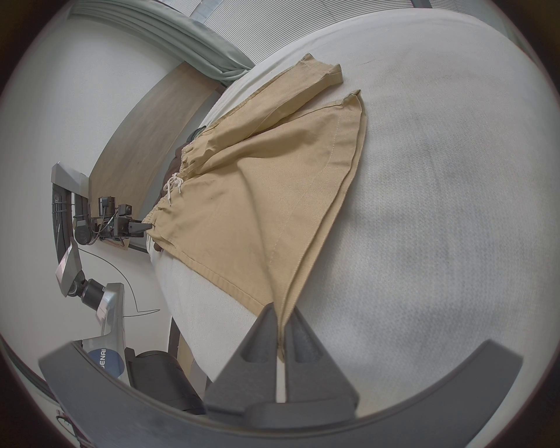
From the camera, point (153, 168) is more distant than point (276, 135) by 0.58 m.
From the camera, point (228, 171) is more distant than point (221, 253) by 0.06 m.
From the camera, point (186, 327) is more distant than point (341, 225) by 0.08 m.
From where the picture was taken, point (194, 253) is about 0.19 m away.
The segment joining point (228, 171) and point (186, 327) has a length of 0.25 m.
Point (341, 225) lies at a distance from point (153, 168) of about 1.11 m.
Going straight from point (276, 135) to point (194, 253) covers 0.19 m.
